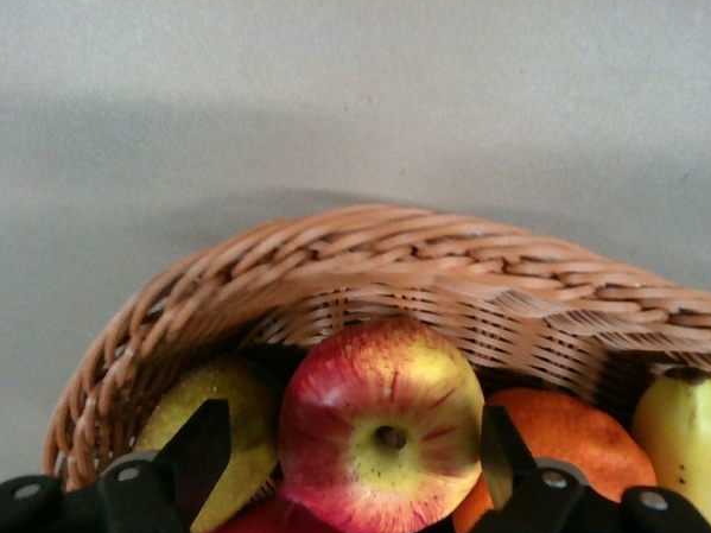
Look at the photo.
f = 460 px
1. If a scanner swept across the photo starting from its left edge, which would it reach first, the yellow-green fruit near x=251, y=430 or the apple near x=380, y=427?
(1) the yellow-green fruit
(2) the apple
(1) the yellow-green fruit
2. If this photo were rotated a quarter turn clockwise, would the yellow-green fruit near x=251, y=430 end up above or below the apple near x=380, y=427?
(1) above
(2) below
(1) above
